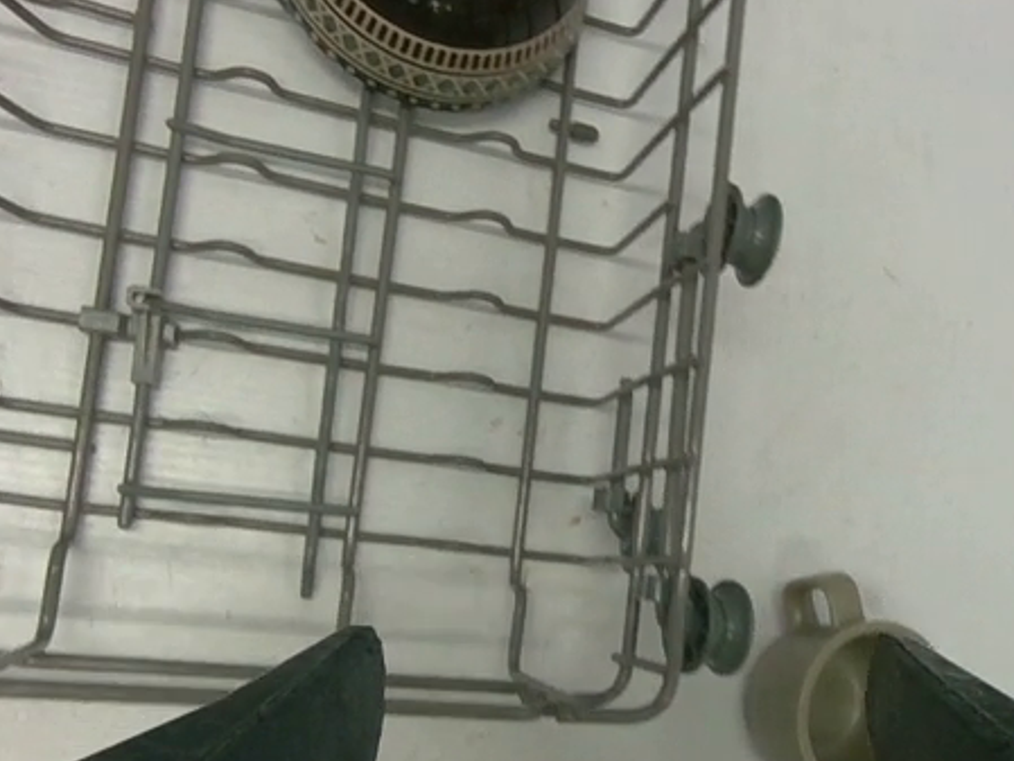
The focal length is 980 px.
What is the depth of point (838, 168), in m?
0.411
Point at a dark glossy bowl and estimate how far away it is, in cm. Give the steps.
Position in the image: (448, 44)
Opposite edges: (321, 48), (570, 48)
Span in the image = 570 - 321 = 249 px
Real span: about 8.2 cm
Depth = focal length * real span / span in the image = 980 * 8.2 / 249 = 32.3 cm
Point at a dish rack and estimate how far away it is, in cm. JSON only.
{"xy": [202, 348], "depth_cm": 31.6}
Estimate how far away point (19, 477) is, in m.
0.295
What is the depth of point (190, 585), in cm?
31.2
